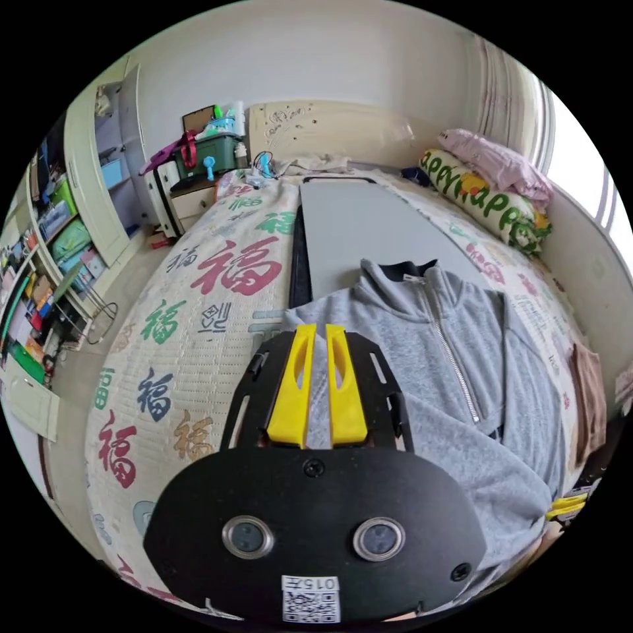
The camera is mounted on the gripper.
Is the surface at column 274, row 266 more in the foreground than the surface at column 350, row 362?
No.
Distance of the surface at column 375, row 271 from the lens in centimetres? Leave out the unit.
30.9
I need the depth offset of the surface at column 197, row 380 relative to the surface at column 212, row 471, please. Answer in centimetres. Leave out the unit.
20.0
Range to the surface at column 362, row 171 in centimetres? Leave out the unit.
115.4
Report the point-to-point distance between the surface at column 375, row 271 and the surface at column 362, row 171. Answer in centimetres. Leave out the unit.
140.9
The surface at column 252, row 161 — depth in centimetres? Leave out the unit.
118.2
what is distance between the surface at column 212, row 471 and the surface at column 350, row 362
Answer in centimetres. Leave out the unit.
7.6
